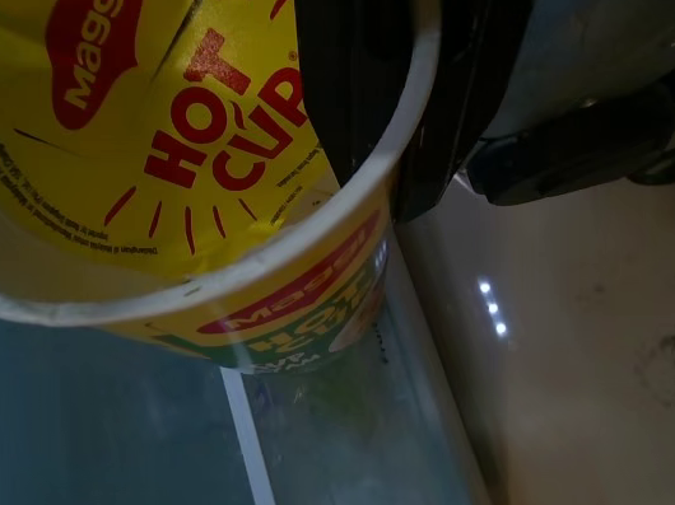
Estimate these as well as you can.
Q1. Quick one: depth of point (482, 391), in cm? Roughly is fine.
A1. I'd say 49 centimetres.

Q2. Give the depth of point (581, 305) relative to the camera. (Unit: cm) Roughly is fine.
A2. Roughly 45 centimetres from the viewpoint.

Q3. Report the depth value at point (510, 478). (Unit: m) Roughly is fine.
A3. I'd say 0.46 metres.

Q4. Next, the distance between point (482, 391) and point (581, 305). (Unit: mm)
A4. roughly 123 millimetres

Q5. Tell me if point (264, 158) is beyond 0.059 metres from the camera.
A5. yes

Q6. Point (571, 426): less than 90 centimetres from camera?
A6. yes

